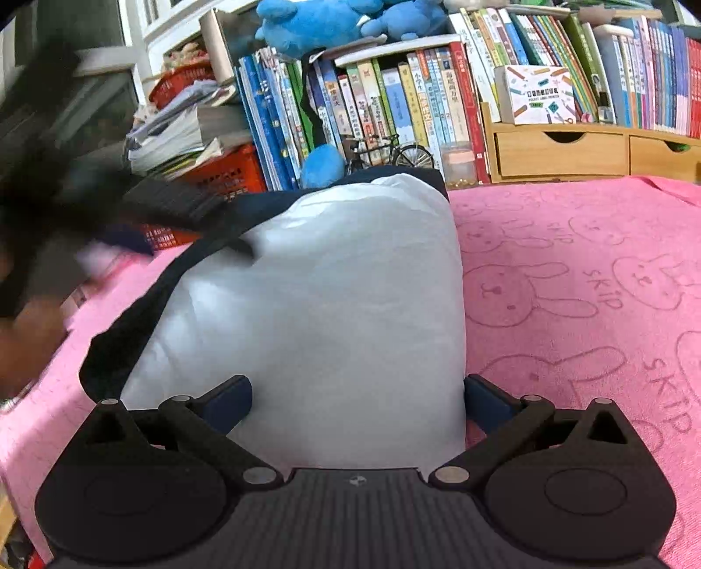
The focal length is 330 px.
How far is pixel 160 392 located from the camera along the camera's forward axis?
132 mm

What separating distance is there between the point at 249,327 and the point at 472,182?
0.42 m

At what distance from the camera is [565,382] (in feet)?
0.47

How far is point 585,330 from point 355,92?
45.7cm

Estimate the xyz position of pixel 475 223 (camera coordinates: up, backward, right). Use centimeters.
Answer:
(8.5, -32.2, 12.2)

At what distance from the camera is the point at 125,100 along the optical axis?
549 millimetres

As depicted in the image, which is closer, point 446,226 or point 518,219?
point 446,226

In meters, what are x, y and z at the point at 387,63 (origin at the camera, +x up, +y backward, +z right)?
(0.370, -0.407, 0.044)

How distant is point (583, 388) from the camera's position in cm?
13.5

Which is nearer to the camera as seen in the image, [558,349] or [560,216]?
[558,349]

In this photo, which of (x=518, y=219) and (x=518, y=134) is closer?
(x=518, y=219)

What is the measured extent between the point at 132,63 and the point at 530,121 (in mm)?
905

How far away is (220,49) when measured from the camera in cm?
38.1

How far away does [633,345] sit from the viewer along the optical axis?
0.14 meters

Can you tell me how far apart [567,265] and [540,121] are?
291 millimetres

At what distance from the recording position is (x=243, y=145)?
44.9cm

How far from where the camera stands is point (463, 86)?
38.5 centimetres

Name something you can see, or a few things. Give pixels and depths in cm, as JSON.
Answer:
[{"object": "pink bunny-print towel", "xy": [570, 280], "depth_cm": 20.8}, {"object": "bookshelf", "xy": [394, 101], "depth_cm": 43.8}, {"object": "pale white panel", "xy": [333, 298], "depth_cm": 16.2}]
